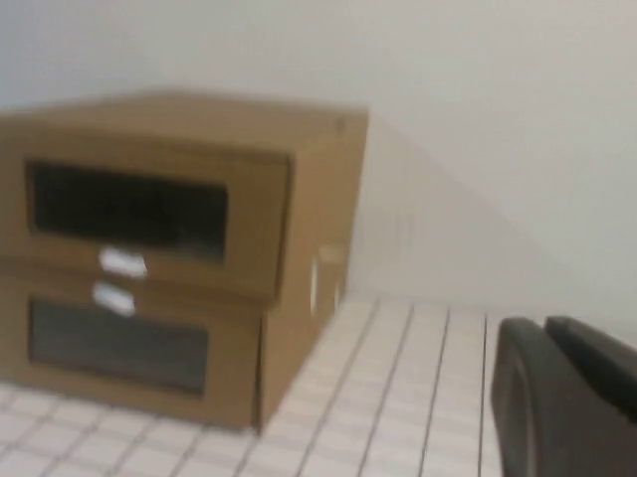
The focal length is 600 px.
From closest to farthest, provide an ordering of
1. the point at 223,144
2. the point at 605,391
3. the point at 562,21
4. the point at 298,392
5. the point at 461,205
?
1. the point at 605,391
2. the point at 223,144
3. the point at 298,392
4. the point at 562,21
5. the point at 461,205

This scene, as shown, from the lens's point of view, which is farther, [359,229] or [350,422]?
[359,229]

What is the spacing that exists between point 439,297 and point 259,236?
0.426 m

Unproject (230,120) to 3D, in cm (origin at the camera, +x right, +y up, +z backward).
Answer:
(-7.7, 11.9, -57.5)

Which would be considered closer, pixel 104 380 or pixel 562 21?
pixel 104 380

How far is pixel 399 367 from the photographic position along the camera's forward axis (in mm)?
657

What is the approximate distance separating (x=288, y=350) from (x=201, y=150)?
21.3cm

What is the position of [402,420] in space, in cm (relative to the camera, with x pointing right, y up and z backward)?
(8.6, -16.5, -56.6)

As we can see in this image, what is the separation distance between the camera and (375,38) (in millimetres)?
738

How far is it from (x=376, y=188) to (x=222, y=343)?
367mm

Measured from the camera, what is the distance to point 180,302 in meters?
0.517

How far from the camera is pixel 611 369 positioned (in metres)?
0.090

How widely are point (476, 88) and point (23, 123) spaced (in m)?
0.497

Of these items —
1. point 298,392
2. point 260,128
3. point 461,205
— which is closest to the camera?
point 260,128

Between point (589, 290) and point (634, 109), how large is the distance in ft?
0.754

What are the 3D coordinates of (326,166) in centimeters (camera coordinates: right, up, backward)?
(1.5, 7.4, -56.5)

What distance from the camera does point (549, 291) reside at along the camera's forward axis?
2.587 feet

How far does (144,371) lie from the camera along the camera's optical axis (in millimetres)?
554

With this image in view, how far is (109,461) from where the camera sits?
49.9 centimetres

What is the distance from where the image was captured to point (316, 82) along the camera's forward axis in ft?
2.543

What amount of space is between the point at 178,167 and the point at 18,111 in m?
0.168

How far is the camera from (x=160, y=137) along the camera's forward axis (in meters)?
0.476

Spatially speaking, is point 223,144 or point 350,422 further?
point 350,422
